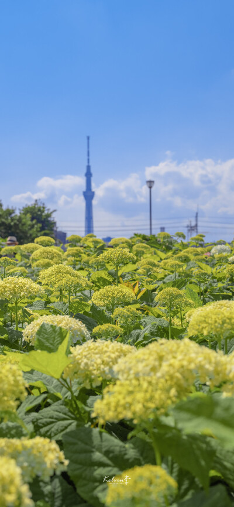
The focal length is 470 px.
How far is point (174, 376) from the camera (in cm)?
86.8
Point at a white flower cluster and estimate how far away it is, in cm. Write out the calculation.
Position in the image: (61, 322)
Endpoints: (26, 326), (86, 328)
Size in the image = sqrt((86 - 26)^2 + (328 - 326)^2) = 60 px
Actual size: about 17.6 cm
Depth = focal length * actual size / size in the image = 470 * 17.6 / 60 = 137.9 cm
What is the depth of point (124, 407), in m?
0.862
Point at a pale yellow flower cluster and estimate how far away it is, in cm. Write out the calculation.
Position in the image: (95, 361)
Endpoints: (64, 376), (130, 345)
Size in the image = sqrt((130 - 64)^2 + (376 - 345)^2) = 73 px
Actual size: about 16.3 cm
Depth = focal length * actual size / size in the image = 470 * 16.3 / 73 = 104.9 cm
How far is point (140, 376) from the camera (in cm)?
88.1
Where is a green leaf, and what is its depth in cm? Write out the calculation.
Position in the image: (188, 452)
Endpoints: (155, 432), (210, 468)
Size in the image = sqrt((210 - 155)^2 + (468 - 432)^2) = 66 px
Actual size: about 11.8 cm
Depth = focal length * actual size / size in the image = 470 * 11.8 / 66 = 84.0 cm
